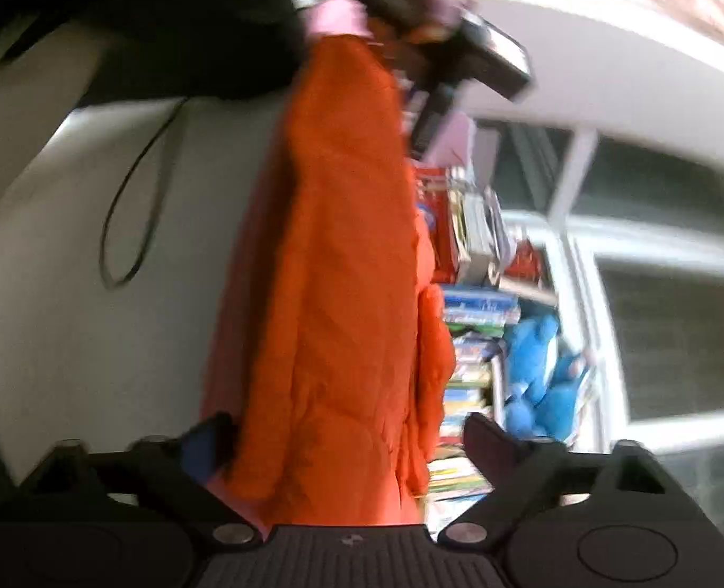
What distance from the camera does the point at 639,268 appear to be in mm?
1174

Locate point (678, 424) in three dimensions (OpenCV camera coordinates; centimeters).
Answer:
(87.7, 33.5, 79.1)

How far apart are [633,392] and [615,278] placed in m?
0.411

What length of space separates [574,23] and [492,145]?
42.9 cm

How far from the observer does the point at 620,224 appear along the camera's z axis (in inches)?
45.09

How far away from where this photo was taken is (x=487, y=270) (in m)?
0.867

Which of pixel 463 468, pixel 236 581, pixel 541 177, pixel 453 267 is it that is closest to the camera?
pixel 236 581

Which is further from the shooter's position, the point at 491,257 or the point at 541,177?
the point at 541,177

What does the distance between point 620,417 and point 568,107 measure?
78.3cm

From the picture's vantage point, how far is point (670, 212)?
113.5cm

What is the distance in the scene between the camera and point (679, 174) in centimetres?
117.8

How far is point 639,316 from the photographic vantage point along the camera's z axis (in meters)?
1.115

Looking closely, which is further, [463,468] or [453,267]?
[453,267]

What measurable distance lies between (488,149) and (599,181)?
0.455 m

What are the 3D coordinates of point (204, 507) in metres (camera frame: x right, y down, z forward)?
(-0.028, 0.038, 0.060)

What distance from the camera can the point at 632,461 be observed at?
0.071 m

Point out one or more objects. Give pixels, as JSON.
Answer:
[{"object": "jacket", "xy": [343, 277]}]

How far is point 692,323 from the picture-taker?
1.068 meters
